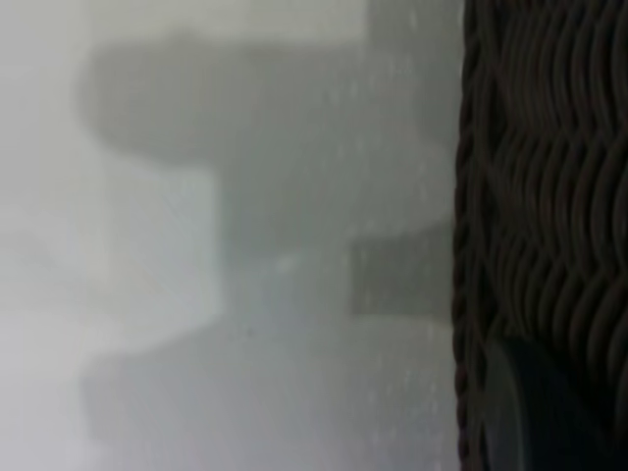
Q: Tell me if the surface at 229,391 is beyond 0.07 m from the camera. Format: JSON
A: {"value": true}
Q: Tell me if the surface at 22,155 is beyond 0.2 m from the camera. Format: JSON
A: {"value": false}
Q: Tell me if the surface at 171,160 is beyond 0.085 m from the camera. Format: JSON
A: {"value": true}
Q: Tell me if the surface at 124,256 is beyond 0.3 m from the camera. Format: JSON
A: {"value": false}
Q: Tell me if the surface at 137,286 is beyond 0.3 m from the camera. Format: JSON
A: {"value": false}
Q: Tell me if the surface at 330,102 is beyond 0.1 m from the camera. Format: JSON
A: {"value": true}
